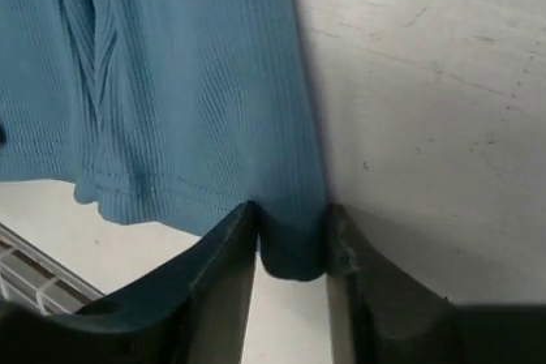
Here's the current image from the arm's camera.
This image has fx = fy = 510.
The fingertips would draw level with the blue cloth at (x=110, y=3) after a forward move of 1.8 inches.
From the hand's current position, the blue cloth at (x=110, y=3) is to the left.
